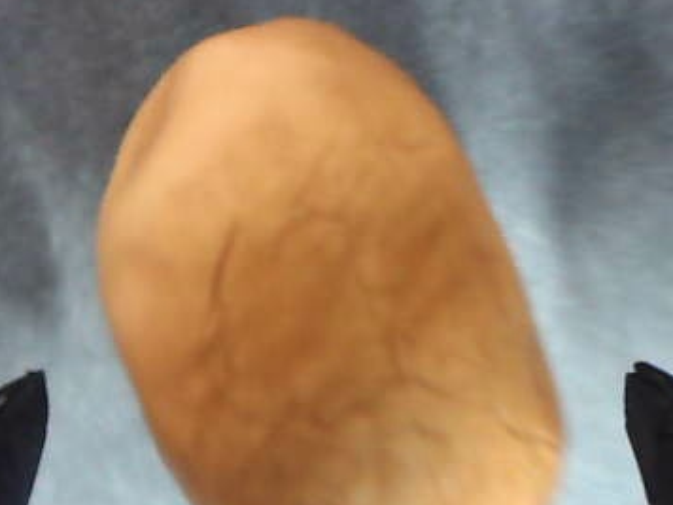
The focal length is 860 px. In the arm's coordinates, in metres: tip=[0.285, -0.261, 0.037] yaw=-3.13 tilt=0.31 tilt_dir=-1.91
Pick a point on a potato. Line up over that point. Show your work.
Potato: at (329, 337)
Spot straight below the gripper: (339, 396)
Offset right in the picture ≈ -0.004 m
Offset up in the picture ≈ 0.013 m
Picture right, in the arm's axes = (cos(yaw), sin(yaw)) = (cos(-3.13), sin(-3.13)) = (-1.000, -0.012)
Picture up, in the arm's axes = (-sin(yaw), cos(yaw)) = (0.012, -1.000)
Move = offset right × picture right + offset up × picture up = -0.004 × (-1.000, -0.012) + 0.013 × (0.012, -1.000) = (0.004, -0.013) m
New position = tip + move = (0.285, -0.261) + (0.004, -0.013) = (0.289, -0.274) m
Length of the move = √(0.004² + (-0.013)²) = 0.014 m
Already lined up (within 0.02 m)? 0.014 < 0.02, so yes
